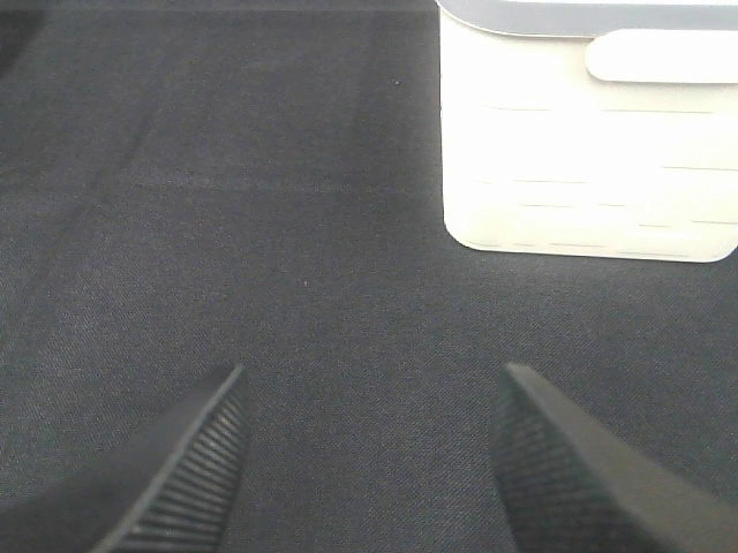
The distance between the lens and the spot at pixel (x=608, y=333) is 15.5 in.
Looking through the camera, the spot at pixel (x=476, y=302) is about 16.0 in away.
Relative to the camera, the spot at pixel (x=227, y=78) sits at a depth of 22.5 in.
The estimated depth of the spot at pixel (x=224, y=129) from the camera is 20.6 in.
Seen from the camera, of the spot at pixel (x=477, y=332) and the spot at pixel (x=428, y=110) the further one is the spot at pixel (x=428, y=110).
